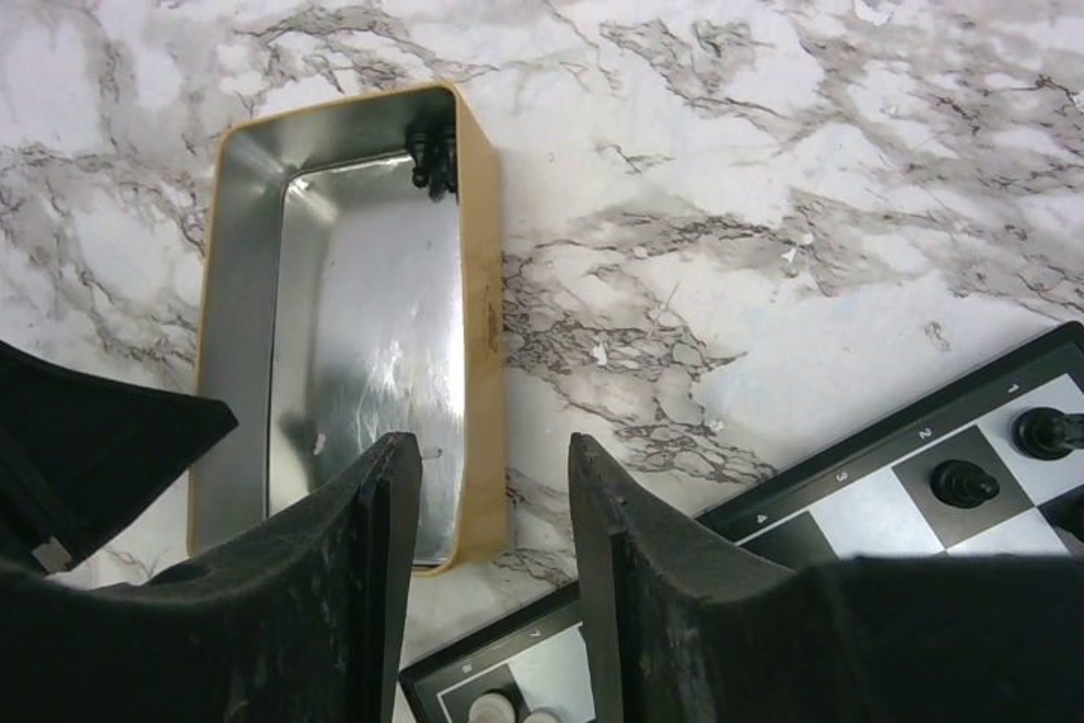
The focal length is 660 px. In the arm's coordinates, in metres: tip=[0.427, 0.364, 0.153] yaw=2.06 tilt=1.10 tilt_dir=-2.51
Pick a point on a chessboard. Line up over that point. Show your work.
Chessboard: at (1000, 470)
Going straight down, the gripper lands at: (584, 473)
Gap right in the picture ~ 0.146 m
Gap up in the picture ~ -0.003 m
Picture right, in the arm's axes = (cos(yaw), sin(yaw)) = (cos(2.06), sin(2.06)) = (-0.470, 0.883)
Picture up, in the arm's axes = (-sin(yaw), cos(yaw)) = (-0.883, -0.470)
Move = gap right * picture right + gap up * picture up = 0.146 * (-0.470, 0.883) + (-0.003) * (-0.883, -0.470) = (-0.066, 0.130) m
Target = tip + move = (0.427, 0.364) + (-0.066, 0.130) = (0.361, 0.494) m
Length of the move = sqrt((-0.066)**2 + 0.130**2) = 0.146 m
Lined up before moving (within 0.02 m)? 0.146 >= 0.02, so no
